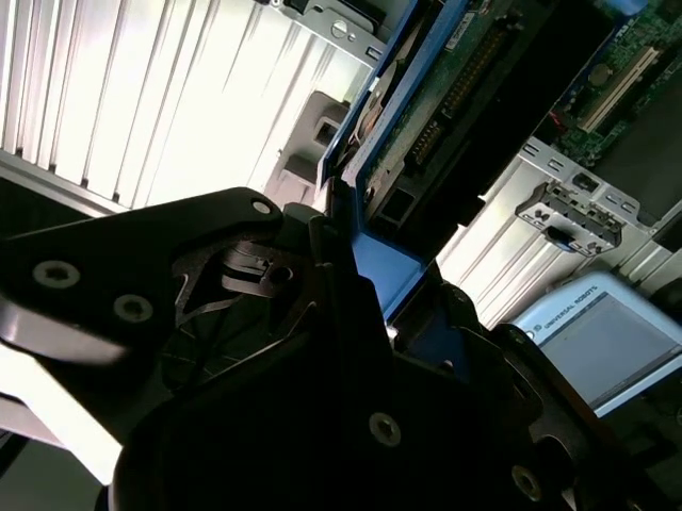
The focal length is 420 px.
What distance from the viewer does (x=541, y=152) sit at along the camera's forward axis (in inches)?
11.44

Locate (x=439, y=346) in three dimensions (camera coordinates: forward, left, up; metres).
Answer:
(0.112, -0.026, -0.025)

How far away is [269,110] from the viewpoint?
459 millimetres

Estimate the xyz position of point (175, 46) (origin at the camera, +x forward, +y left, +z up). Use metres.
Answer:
(0.431, 0.170, 0.214)

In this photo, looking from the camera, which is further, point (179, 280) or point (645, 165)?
point (645, 165)

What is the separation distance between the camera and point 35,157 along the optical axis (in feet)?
1.644

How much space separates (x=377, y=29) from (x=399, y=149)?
168 mm

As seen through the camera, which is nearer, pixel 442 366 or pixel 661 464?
pixel 442 366

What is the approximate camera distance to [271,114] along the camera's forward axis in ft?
1.514

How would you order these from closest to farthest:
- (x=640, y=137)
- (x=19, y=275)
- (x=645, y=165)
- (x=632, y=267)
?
(x=19, y=275) < (x=645, y=165) < (x=640, y=137) < (x=632, y=267)

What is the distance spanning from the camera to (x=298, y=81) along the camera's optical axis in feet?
1.450

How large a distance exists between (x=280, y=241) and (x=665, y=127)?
41.8 centimetres

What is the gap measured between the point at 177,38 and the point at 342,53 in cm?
17.0

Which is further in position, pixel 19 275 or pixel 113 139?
pixel 113 139

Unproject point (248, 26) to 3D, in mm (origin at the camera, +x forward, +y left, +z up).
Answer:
(419, 91, 228)

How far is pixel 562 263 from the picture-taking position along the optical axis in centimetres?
53.6

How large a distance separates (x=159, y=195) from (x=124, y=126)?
0.088 meters

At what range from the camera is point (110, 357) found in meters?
0.065

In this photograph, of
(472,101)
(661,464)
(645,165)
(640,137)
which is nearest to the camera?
(472,101)

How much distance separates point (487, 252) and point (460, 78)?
44.7 cm

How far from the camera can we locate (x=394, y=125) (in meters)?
0.153

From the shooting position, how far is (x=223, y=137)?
47.8 cm

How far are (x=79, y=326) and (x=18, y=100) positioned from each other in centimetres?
55.1
